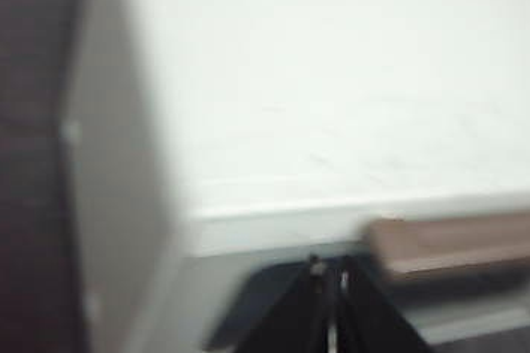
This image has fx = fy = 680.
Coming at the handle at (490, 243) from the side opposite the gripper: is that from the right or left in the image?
Right.
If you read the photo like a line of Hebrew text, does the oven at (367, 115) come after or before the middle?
Before.
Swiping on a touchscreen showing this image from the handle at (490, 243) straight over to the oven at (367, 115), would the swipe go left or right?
Left.
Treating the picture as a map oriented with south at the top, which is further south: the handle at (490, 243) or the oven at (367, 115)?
The oven.
